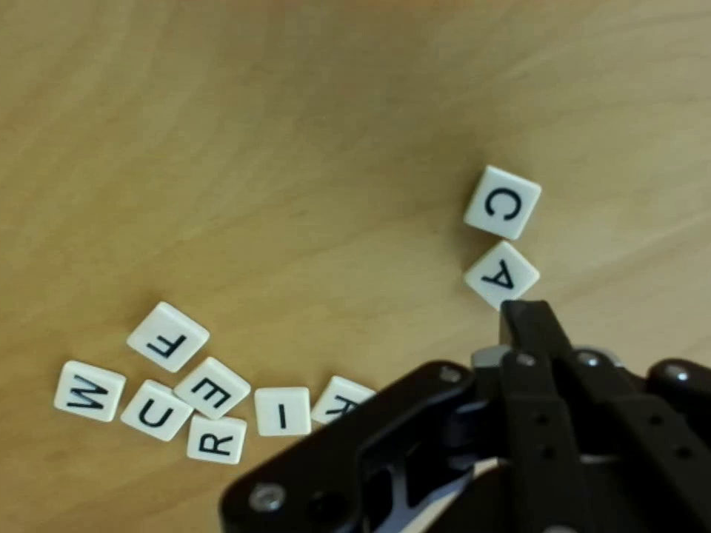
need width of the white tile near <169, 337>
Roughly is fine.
18 millimetres.
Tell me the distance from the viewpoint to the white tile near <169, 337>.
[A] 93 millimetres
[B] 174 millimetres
B
